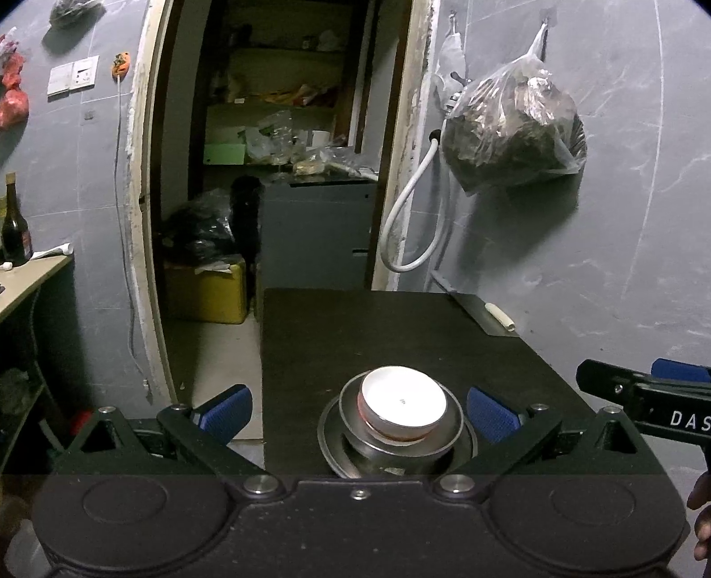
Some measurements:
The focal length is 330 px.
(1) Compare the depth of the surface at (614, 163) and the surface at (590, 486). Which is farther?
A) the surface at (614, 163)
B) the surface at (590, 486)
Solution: A
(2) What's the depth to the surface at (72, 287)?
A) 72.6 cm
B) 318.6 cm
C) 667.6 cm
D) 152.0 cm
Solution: A
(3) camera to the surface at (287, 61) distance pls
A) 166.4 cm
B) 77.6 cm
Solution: A
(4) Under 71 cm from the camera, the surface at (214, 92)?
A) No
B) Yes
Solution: A
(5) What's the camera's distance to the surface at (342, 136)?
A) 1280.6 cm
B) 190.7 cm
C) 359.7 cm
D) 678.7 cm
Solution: B
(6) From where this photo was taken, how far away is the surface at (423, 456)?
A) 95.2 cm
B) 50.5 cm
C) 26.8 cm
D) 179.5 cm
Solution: C
